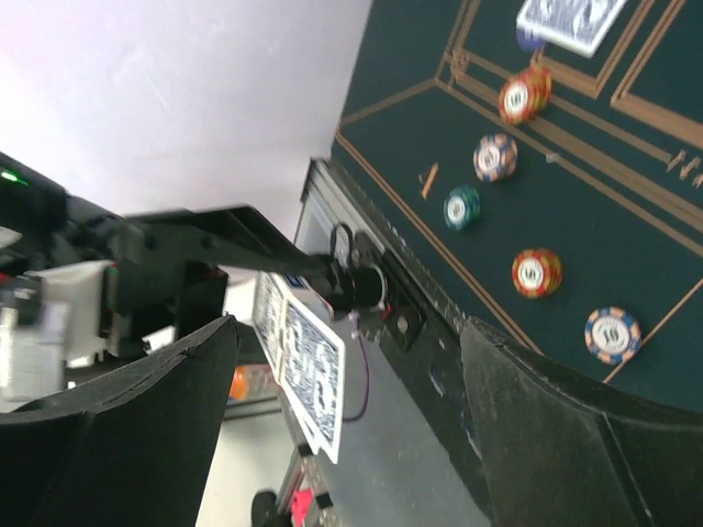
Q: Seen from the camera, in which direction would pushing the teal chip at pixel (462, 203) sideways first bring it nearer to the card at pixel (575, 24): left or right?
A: right
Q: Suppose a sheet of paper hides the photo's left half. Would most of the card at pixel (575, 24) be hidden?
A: no
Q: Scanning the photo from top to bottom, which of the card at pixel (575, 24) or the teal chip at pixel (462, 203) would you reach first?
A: the card
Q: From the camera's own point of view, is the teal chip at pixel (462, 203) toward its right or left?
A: right
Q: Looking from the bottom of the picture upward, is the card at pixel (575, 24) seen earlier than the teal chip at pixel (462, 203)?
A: no
